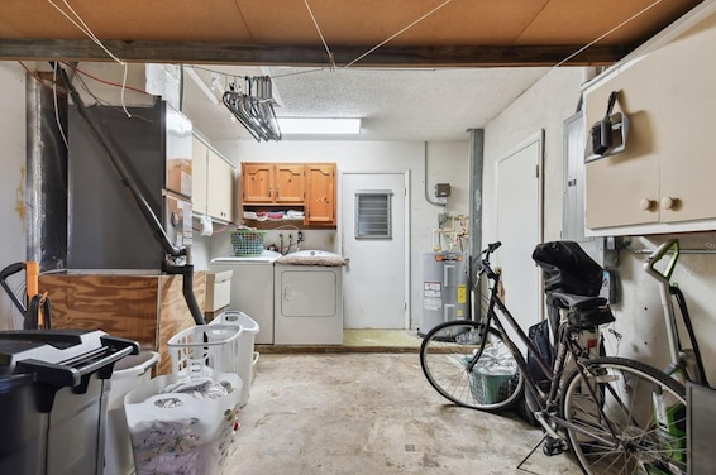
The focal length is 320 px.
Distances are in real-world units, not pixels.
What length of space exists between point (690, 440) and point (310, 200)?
11.4ft

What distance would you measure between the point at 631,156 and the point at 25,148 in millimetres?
3133

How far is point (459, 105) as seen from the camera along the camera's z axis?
3152mm

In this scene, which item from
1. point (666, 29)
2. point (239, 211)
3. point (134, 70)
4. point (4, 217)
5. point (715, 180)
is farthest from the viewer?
point (239, 211)

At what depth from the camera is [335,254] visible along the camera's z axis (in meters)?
3.93

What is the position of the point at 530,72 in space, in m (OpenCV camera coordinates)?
(1.36, -1.30, 2.59)

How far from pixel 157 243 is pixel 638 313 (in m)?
2.84

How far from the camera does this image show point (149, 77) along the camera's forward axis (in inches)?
78.8

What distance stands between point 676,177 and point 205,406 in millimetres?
2043

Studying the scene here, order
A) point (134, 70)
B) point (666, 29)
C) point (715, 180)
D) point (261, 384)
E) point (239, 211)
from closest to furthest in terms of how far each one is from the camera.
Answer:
point (715, 180), point (666, 29), point (134, 70), point (261, 384), point (239, 211)

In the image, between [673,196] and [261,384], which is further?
[261,384]

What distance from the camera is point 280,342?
10.8 ft

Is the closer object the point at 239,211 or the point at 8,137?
the point at 8,137

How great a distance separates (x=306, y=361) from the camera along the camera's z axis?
3.04 m

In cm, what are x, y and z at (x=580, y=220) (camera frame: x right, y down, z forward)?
(140, -10, 206)

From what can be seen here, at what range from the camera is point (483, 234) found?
148 inches

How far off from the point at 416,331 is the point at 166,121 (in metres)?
3.40

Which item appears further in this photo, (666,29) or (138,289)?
(138,289)

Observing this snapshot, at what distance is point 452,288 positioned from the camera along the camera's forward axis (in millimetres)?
3611

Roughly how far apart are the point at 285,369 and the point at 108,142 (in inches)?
86.5

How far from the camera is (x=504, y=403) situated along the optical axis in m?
2.10

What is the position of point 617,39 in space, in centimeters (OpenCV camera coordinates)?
(122, -93, 156)

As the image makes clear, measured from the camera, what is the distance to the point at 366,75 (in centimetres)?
255
